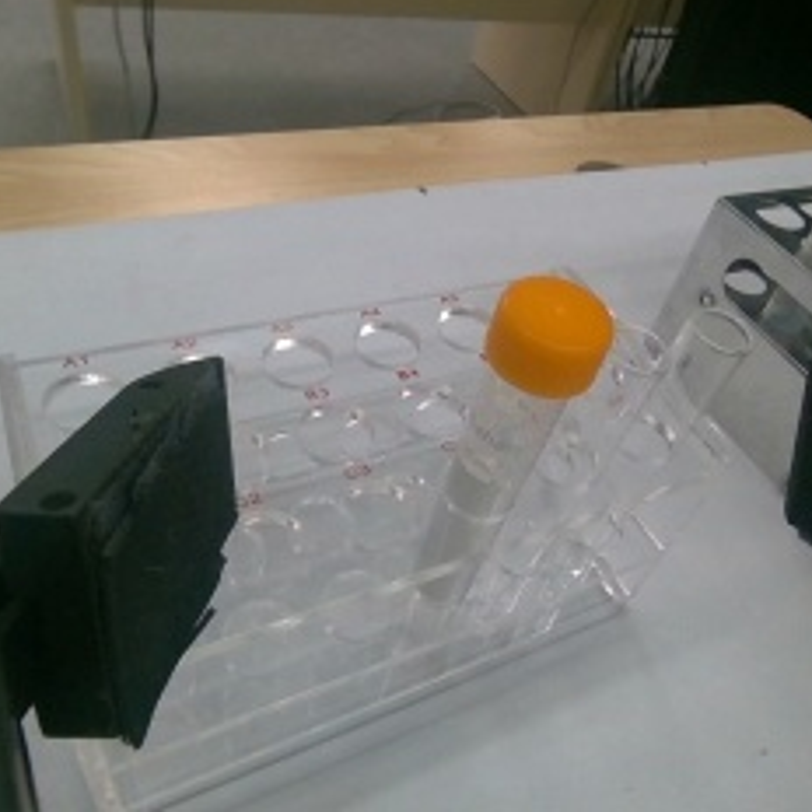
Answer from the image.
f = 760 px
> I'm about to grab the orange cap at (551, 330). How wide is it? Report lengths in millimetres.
20 millimetres
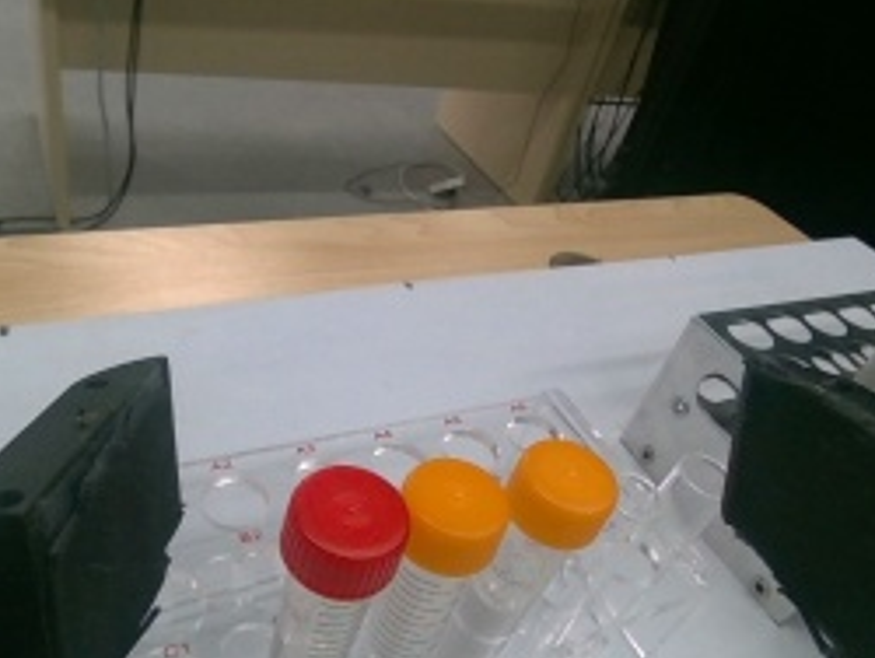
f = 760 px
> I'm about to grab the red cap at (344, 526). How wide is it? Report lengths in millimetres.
20 millimetres
